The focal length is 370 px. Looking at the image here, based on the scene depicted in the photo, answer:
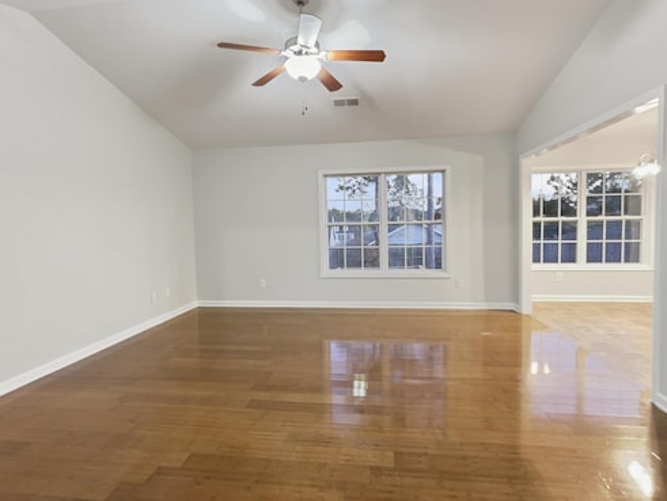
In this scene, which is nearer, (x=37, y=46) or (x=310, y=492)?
(x=310, y=492)

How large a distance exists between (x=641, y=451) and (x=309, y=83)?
163 inches

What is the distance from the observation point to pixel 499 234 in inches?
207

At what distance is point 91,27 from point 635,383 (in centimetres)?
539

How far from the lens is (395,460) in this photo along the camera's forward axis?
2.04 m

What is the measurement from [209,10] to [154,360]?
3167 mm

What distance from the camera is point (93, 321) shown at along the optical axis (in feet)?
12.7

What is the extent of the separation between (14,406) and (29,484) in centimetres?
115

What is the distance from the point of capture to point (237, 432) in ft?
7.72

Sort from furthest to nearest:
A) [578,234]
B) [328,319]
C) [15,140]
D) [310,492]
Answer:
[578,234]
[328,319]
[15,140]
[310,492]

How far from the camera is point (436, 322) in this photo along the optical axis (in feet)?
15.6

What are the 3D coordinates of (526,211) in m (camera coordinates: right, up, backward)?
(2.56, 0.53, -4.91)

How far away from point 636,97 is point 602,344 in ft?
8.09

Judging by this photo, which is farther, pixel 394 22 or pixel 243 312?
pixel 243 312

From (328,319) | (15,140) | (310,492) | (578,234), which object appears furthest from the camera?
(578,234)

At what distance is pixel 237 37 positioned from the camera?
3287mm

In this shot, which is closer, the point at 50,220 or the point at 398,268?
the point at 50,220

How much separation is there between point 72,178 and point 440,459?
12.9 ft

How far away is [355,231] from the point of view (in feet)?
18.9

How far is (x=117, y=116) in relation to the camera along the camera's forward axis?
4151 mm

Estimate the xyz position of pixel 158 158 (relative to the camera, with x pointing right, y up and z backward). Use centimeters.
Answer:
(-232, 123, -492)

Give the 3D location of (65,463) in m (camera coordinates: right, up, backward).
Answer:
(-1.47, -1.17, -2.09)

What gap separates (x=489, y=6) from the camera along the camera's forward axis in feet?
9.63
